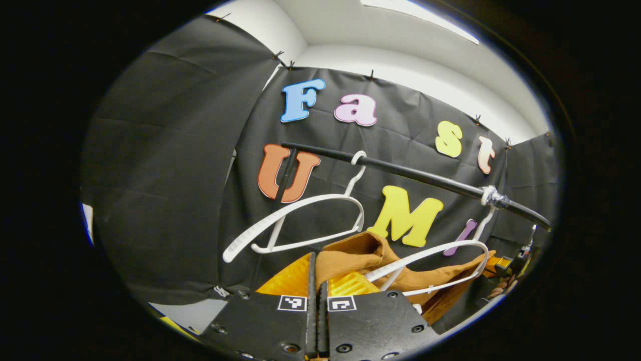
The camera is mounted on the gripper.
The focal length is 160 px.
Query: I want to know how far the spot at <344, 102> is from the camera.
(A) 29.3 inches
(B) 18.8 inches
Result: A
Query: Report the depth value at the spot at <290, 190>.
(A) 28.9 inches
(B) 53.0 inches
(C) 15.7 inches
Result: A
Query: What depth does the camera see the spot at <420, 100> at?
(A) 25.4 inches
(B) 51.7 inches
(C) 105.0 inches
(D) 12.5 inches
Result: A
Query: Please report the distance between the lens and the black rail at <410, 172>.
(A) 3.7 inches
(B) 7.9 inches
Result: B
Query: Looking at this photo, what's the depth of the spot at <242, 202>?
(A) 16.9 inches
(B) 53.7 inches
(C) 30.1 inches
Result: C
Query: Looking at this photo, what's the depth of the spot at <337, 165>?
(A) 83.9 inches
(B) 48.5 inches
(C) 28.1 inches
(D) 16.2 inches
Result: C
Query: I want to know how far the spot at <370, 200> is from the camera.
(A) 16.6 inches
(B) 26.5 inches
(C) 42.4 inches
(D) 67.7 inches
Result: B
